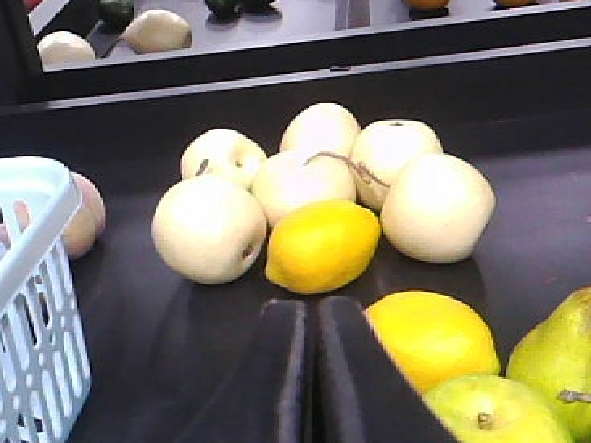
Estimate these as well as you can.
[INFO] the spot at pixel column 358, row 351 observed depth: 4 inches
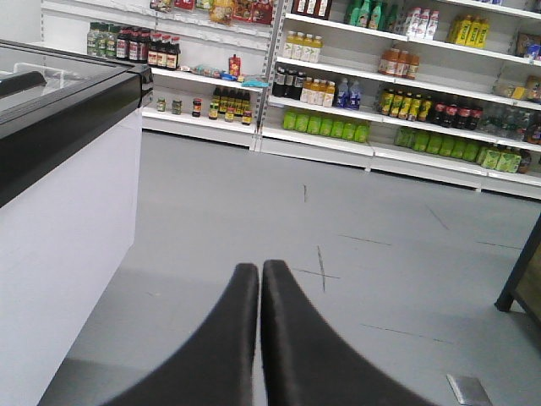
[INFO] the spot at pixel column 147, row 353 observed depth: 50 inches
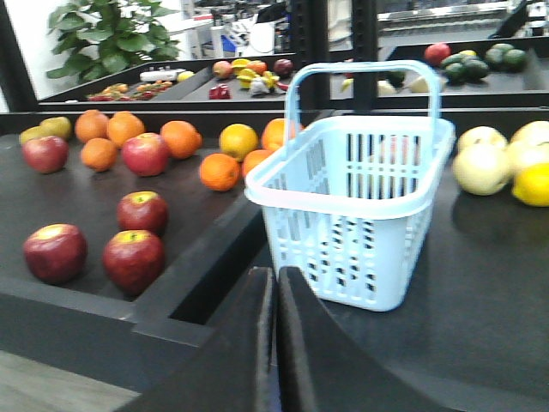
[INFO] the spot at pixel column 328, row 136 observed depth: 26 inches
